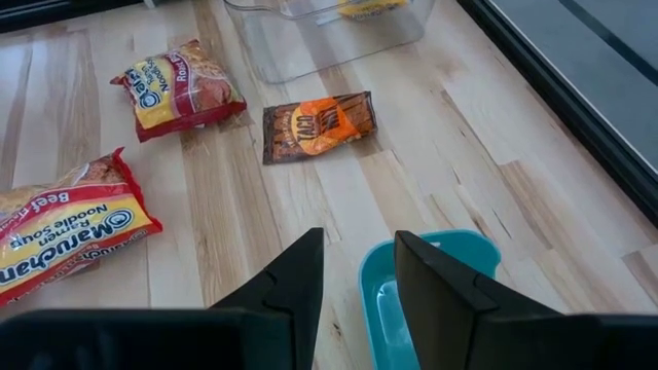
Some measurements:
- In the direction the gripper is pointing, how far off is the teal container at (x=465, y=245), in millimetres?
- 125 mm
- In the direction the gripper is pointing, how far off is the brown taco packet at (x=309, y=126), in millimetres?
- 269 mm
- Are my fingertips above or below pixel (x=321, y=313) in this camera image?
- Above
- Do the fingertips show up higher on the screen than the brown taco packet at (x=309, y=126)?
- No
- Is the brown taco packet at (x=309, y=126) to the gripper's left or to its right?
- Left
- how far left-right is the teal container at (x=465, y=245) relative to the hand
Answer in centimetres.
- Right by 9.2 cm
